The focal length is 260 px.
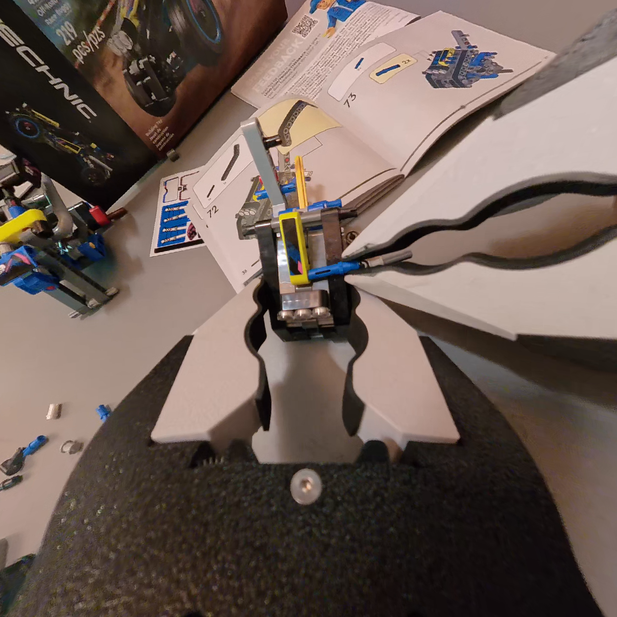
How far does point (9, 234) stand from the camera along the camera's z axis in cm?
15.3

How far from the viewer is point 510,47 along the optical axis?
0.18 m

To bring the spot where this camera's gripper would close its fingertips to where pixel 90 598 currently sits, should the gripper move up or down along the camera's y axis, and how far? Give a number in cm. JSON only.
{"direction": "down", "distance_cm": 5.7}

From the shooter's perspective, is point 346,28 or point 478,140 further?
point 346,28

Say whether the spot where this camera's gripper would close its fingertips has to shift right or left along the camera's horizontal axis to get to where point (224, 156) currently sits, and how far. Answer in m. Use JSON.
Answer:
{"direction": "left", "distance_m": 0.066}

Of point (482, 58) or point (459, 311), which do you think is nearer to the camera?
point (459, 311)

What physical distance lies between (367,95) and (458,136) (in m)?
0.07

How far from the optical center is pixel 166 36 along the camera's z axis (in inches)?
7.49

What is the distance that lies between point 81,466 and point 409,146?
0.21 m

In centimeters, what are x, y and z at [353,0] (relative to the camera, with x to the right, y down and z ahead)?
(3.9, -26.6, 22.4)

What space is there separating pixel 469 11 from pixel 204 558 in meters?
0.35

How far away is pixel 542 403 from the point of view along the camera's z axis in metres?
0.12

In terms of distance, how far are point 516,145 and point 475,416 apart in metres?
0.07

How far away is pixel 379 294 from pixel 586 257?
5.8 centimetres

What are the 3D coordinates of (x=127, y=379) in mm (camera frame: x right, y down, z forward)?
(-123, 48, 176)

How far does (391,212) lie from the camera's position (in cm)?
9.2

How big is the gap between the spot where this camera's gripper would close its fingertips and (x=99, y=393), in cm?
16.2

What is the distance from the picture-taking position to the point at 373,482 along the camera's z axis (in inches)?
1.99

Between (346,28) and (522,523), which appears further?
(346,28)

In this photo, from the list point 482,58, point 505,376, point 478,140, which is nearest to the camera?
point 478,140

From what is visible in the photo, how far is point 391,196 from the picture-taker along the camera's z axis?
170 mm

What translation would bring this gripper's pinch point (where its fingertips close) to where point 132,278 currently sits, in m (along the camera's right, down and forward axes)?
(-0.137, -0.009, 0.050)

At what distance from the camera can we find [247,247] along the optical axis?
0.18m

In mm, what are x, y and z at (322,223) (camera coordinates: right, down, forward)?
(6, -39, 117)

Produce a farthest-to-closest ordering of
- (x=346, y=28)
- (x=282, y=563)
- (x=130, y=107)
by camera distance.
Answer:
(x=346, y=28), (x=130, y=107), (x=282, y=563)

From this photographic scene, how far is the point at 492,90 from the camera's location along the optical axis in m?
0.16

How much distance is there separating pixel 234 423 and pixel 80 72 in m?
0.25
